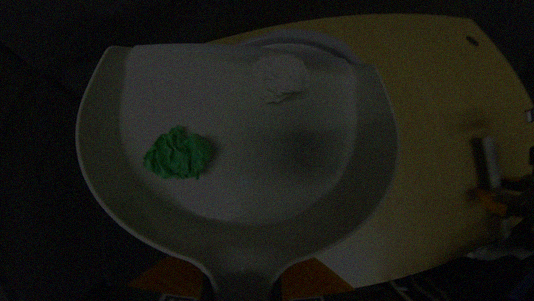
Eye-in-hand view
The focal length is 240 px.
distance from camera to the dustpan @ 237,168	15.1 centimetres
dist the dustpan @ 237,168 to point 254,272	7.7 centimetres
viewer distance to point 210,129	15.3 centimetres
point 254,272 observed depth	9.7 centimetres
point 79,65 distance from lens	28.1 centimetres
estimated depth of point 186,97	15.2 centimetres
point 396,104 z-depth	42.5 centimetres
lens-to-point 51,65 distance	24.4 centimetres
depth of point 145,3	23.0 centimetres
